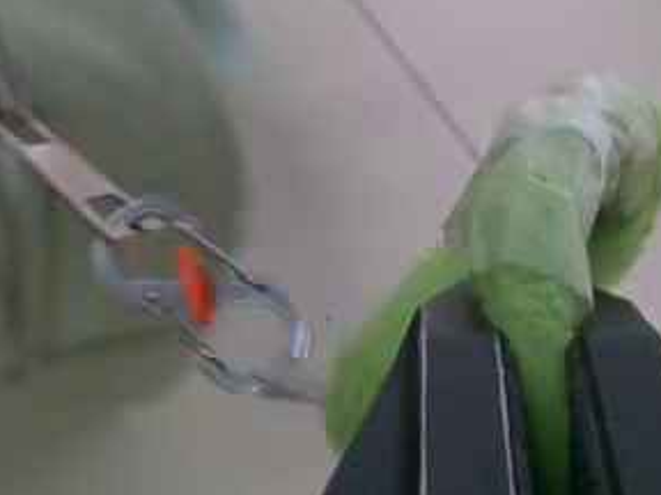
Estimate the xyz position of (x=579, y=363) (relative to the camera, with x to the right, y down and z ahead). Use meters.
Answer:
(0.020, 0.009, 0.072)

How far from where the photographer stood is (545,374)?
0.241 ft

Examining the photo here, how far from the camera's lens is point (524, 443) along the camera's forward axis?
0.065 metres

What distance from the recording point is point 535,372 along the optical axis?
7.3 centimetres

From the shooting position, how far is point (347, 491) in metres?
0.065

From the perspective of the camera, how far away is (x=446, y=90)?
0.364 metres

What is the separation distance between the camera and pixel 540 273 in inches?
3.06

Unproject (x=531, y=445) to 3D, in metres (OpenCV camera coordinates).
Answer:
(0.016, 0.016, 0.071)

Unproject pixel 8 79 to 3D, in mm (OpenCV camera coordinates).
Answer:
(-58, -31, 170)

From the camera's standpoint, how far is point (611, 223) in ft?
0.331

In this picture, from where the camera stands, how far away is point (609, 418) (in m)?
0.066

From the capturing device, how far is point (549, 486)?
6.9 cm
